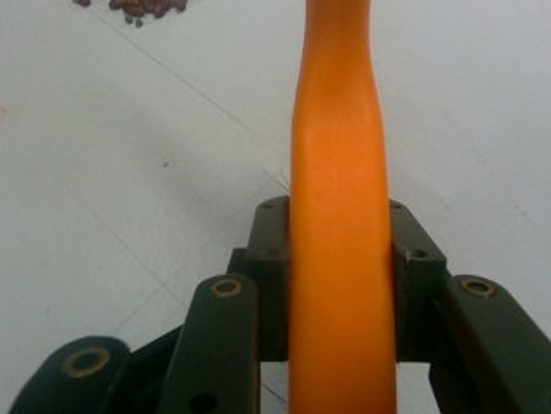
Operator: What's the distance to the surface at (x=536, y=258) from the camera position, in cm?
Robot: ~18.1 cm.
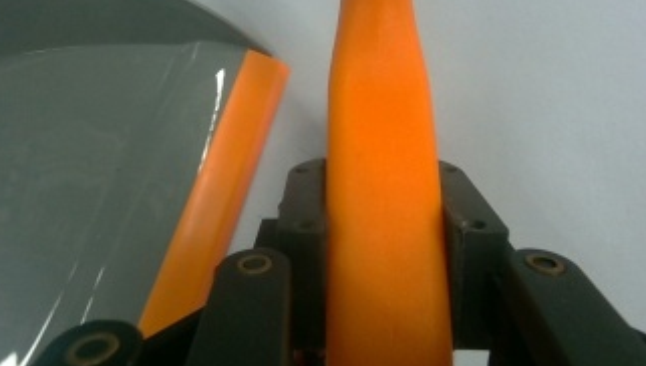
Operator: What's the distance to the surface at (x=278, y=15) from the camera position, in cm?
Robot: ~17.3 cm.
